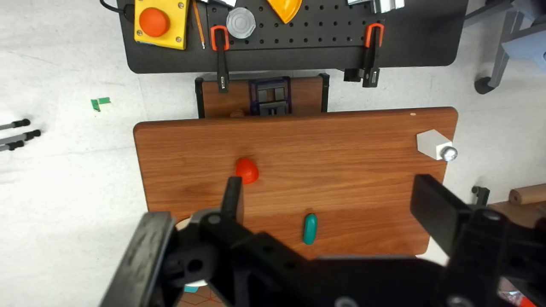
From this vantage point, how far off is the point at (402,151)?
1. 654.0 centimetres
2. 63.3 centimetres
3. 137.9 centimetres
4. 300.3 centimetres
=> 2.
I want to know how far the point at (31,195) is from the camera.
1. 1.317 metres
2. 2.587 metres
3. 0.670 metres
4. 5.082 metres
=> 1.
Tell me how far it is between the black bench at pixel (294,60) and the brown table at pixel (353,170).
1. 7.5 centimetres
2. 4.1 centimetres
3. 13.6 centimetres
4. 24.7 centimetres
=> 4.
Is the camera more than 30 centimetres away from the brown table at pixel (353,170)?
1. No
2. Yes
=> 2.
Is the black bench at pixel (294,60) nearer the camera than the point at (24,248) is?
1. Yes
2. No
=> 1.
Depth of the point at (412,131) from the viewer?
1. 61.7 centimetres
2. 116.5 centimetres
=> 1.
